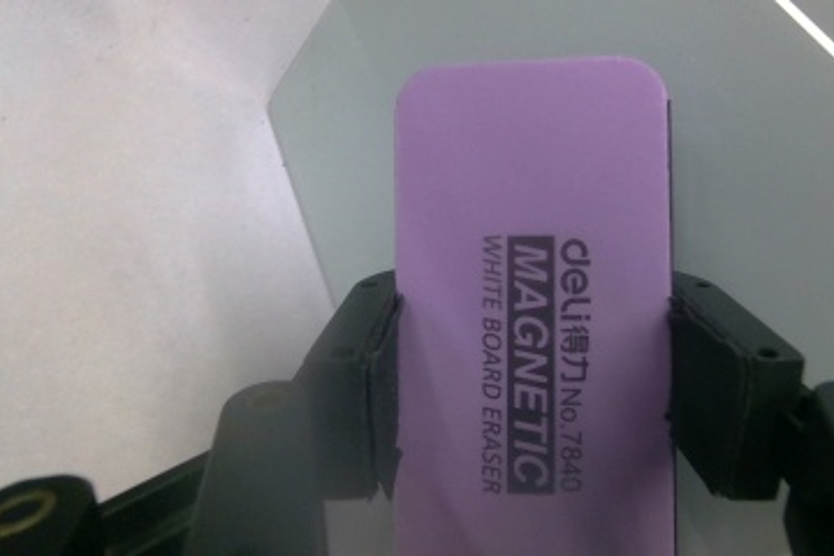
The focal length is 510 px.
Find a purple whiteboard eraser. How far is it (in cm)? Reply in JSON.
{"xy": [533, 225], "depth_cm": 8.0}
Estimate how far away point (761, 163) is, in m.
0.099
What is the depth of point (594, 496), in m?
0.076
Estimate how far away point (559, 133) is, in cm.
8.1
